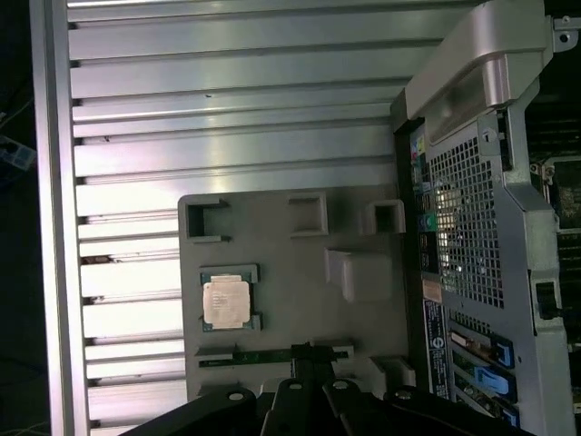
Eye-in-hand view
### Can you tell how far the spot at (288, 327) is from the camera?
Its depth is about 0.347 m.

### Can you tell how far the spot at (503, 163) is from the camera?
Its depth is about 0.210 m.

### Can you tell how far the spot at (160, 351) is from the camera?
Its depth is about 0.350 m.

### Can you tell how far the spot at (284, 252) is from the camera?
Its depth is about 0.350 m.

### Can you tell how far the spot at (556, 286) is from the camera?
Its depth is about 0.192 m.

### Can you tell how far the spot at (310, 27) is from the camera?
Its depth is about 0.365 m.

